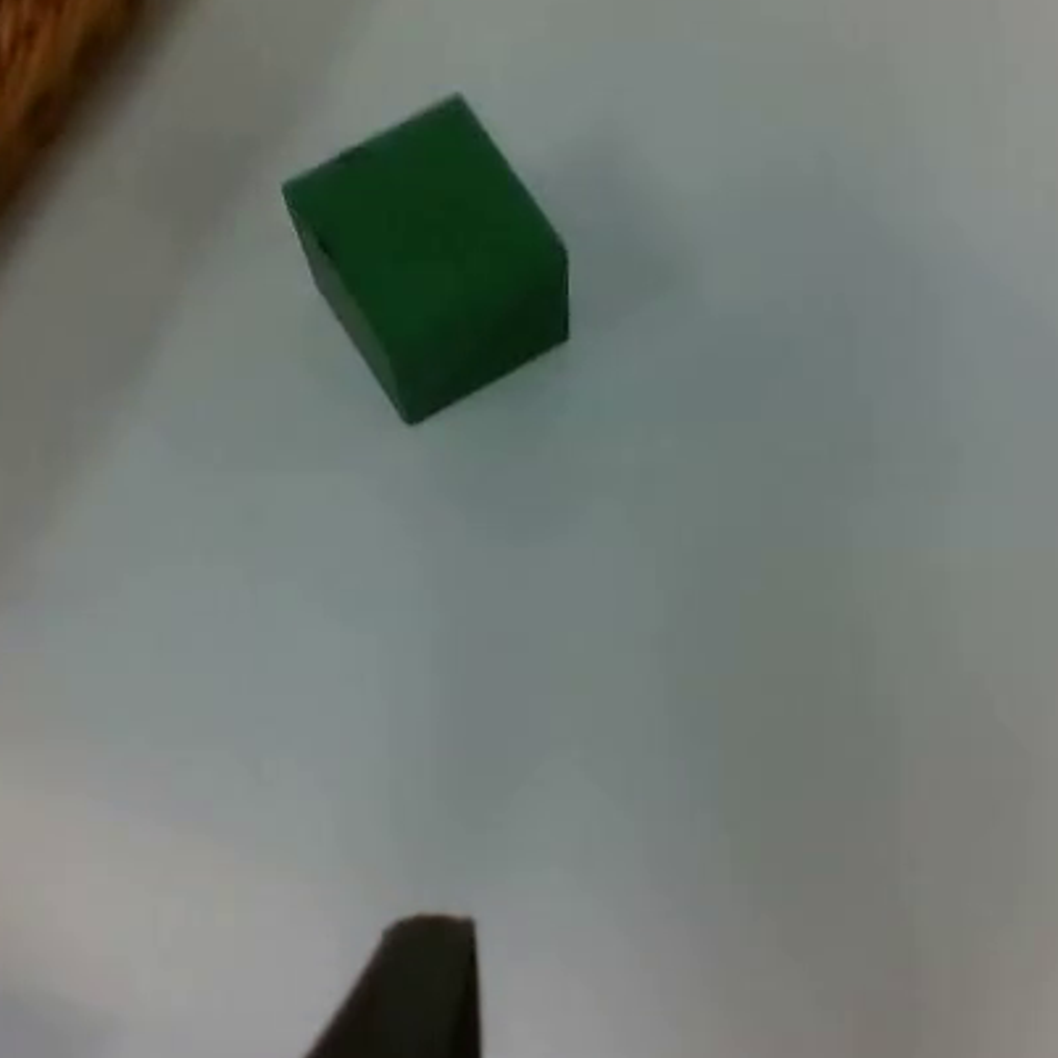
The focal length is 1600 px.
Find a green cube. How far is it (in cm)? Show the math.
Pixel: (427, 256)
Edge pixels: (369, 141), (502, 374)
Apparent size = sqrt((502 - 369)^2 + (374 - 141)^2) = 268 px
True size: about 6.4 cm
Distance = focal length * true size / apparent size = 1600 * 6.4 / 268 = 38.2 cm
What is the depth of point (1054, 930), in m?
0.366
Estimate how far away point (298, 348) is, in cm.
41.2
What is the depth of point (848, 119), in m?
0.430
